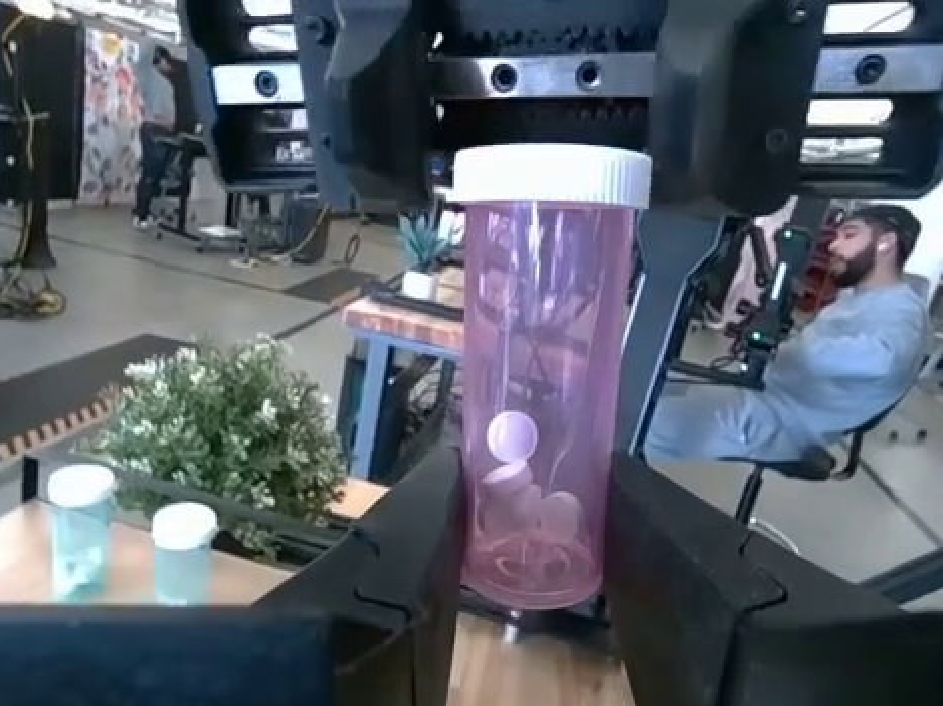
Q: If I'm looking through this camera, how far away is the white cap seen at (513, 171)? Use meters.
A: 0.085 m
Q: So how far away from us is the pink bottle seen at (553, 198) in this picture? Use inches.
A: 3.3 in
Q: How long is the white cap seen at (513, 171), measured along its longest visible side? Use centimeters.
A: 2.7 cm
